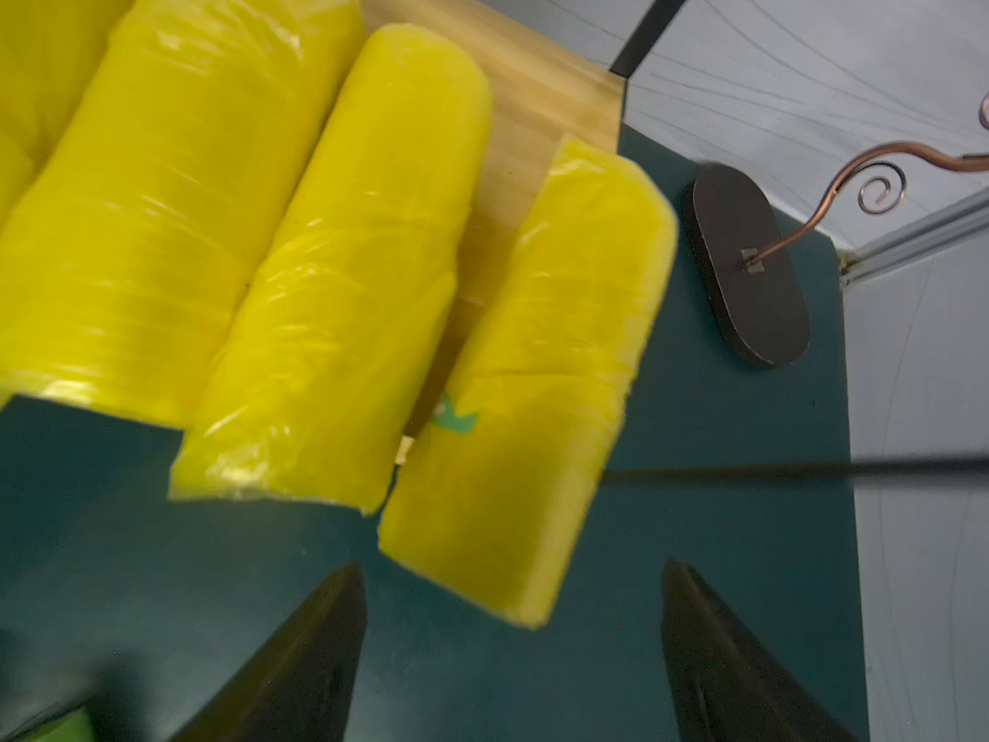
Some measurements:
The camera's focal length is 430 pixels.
The horizontal offset in the image from the tool tip to the yellow roll at <326, 356> is 5.0 centimetres to the left.
